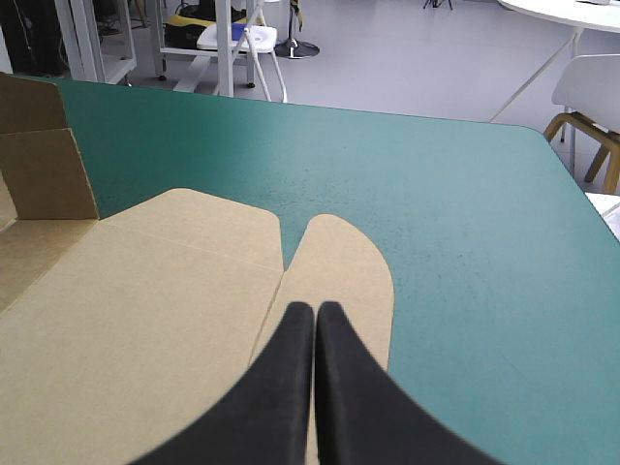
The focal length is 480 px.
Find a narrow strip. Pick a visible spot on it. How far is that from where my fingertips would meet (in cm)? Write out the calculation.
Where the fingertips would meet: at (313, 335), depth ≈ 12.2 cm
Narrow strip: at (339, 263), depth ≈ 45.4 cm
Forward = object depth - fingertip depth = 45.4 - 12.2 = 33.2 cm
Right of the fingertips ≈ 2.8 cm
Down from the fingertips ≈ 1.8 cm
Straight-line distance = √(forward² + right² + down²) = √(33.2² + 2.8² + 1.8²) = 33.4 cm
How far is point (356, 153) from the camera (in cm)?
65.1
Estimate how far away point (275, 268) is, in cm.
44.0
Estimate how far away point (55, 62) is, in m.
2.063
